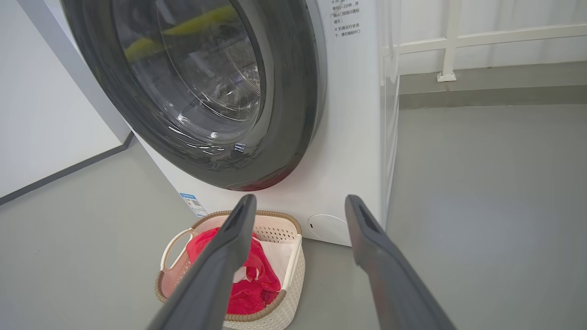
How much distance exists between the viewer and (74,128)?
130.8 centimetres

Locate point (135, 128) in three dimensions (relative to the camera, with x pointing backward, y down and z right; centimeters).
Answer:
(-47.0, -7.6, -33.5)

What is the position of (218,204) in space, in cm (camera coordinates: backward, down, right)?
(-59.6, 10.7, -19.8)

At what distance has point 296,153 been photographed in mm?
323

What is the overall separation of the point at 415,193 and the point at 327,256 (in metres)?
0.28

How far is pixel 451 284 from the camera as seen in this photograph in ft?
1.28

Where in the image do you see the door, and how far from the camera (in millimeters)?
(294, 114), 289 millimeters

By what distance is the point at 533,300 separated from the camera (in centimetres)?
33.3

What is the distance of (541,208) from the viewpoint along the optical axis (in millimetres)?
452

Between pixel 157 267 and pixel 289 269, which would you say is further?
pixel 157 267

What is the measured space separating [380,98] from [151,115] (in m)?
0.43

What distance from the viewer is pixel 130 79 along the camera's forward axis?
1.367ft

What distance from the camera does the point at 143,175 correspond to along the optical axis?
43.06 inches

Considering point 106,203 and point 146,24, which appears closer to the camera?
point 146,24

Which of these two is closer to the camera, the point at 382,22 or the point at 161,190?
the point at 382,22

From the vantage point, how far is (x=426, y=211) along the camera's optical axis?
0.53 m

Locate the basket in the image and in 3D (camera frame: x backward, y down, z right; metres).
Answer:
(284, 293), at (-0.326, 0.190, -0.012)

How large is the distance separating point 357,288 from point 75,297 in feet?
2.46

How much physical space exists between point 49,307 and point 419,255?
3.177 ft
